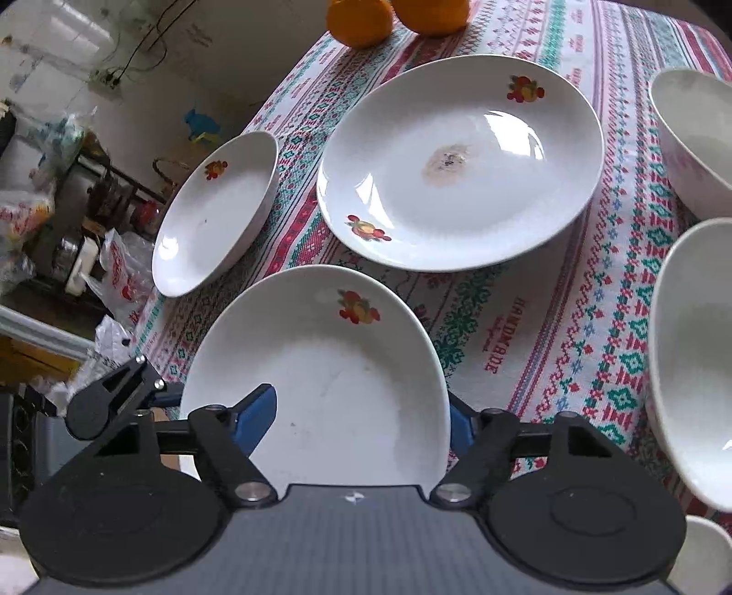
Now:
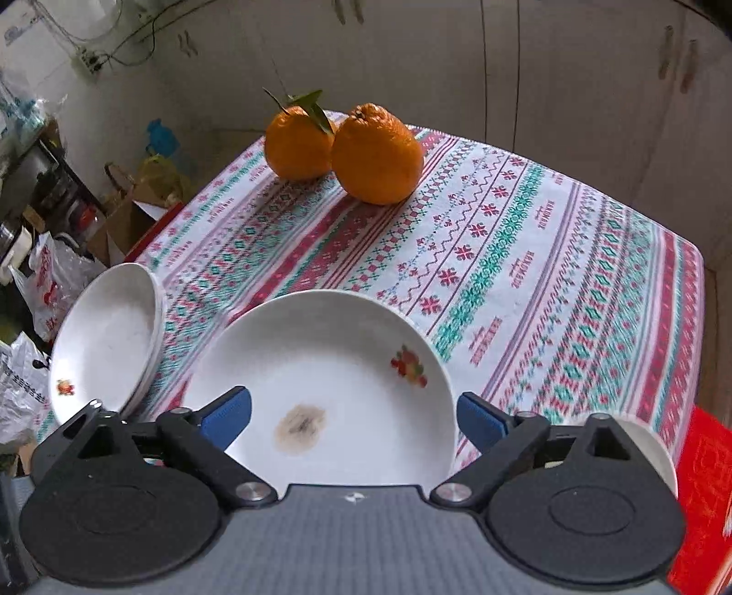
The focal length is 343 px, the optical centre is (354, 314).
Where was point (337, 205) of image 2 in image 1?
[410, 45]
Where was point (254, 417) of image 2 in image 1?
[393, 182]
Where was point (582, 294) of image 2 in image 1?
[631, 52]
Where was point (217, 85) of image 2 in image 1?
[240, 61]
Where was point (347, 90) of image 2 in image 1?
hidden
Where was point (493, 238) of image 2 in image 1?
[546, 33]
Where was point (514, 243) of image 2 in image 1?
[563, 33]
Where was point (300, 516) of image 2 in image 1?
on the gripper
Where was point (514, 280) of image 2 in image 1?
[575, 50]
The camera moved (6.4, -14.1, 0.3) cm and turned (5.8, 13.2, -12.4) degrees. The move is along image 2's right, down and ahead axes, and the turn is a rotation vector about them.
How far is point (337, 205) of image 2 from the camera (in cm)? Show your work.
Match in image 1: (410, 45)
Lens distortion: too large to triangulate
Depth ≈ 31.7 cm
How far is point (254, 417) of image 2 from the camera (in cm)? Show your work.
Match in image 1: (393, 182)
Lens distortion: too large to triangulate
Depth ≈ 23.2 cm
